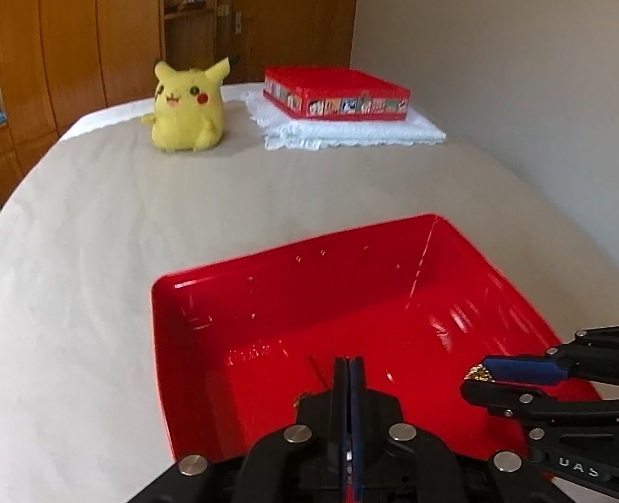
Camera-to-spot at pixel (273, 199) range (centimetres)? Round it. 42 cm
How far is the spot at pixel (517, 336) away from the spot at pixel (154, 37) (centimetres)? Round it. 203 cm
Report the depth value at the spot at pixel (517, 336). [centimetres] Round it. 22 cm
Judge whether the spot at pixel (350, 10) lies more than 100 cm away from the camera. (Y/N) Y
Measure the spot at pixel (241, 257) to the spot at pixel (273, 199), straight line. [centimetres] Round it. 19 cm
